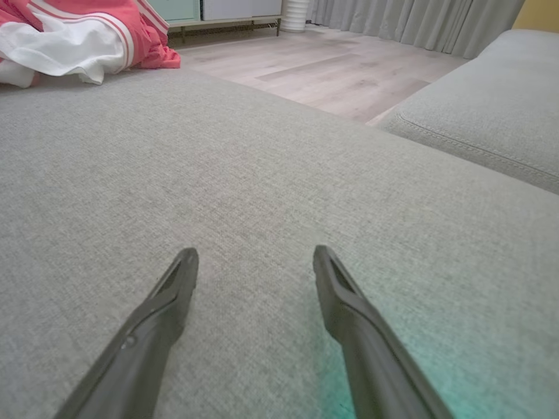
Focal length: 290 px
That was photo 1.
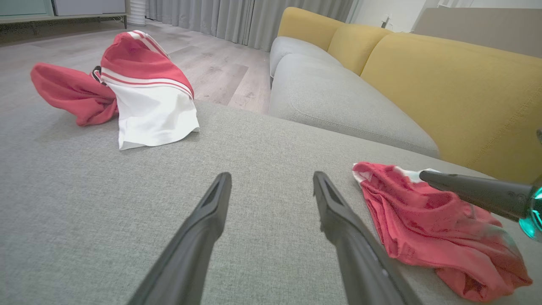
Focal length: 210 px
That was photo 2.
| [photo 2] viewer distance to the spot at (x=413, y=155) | 45 centimeters |
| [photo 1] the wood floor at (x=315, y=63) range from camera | 207 centimeters |
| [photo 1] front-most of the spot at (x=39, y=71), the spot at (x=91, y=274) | The spot at (x=91, y=274) |
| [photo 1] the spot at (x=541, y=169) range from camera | 35 centimeters |
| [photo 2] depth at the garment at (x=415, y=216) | 21 centimeters |
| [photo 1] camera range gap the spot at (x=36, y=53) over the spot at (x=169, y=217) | 12 centimeters |
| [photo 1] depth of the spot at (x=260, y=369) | 8 centimeters |
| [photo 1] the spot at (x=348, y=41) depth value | 294 centimeters |
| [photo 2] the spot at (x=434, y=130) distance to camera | 78 centimeters |
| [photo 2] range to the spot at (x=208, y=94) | 138 centimeters |
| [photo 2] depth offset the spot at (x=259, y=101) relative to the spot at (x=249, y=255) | 133 centimeters |
